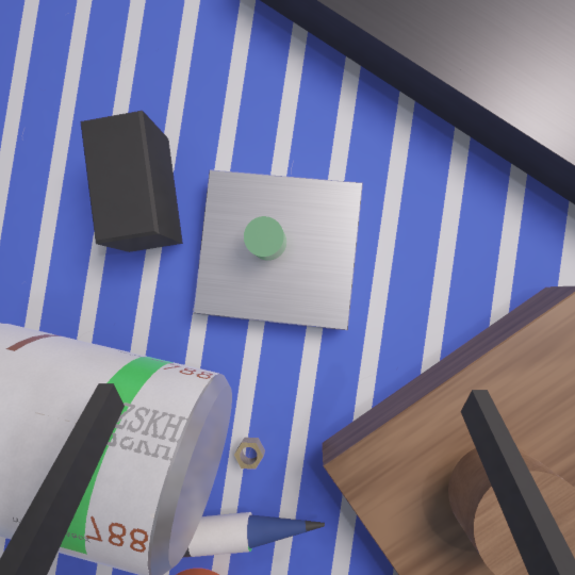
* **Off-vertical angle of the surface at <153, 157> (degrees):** 1
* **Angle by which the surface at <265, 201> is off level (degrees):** 0
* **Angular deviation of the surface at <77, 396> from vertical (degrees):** 42
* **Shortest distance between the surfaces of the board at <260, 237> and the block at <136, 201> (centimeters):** 1.3
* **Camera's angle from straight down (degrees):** 5
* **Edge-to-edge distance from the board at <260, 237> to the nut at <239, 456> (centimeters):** 6.1
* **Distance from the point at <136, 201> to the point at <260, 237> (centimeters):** 5.7
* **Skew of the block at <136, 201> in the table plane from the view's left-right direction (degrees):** 82
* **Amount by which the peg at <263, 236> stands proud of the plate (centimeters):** 1.6
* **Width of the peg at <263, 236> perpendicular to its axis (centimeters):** 1.8
